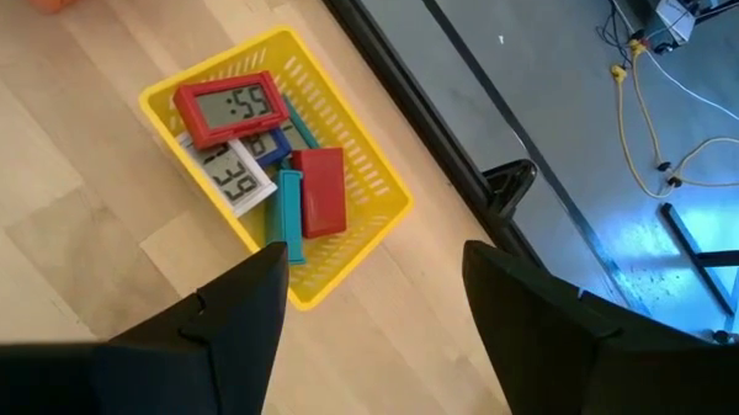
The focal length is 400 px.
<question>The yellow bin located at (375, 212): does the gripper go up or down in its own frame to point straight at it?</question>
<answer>down</answer>
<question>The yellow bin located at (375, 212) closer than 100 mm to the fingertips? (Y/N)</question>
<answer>N</answer>
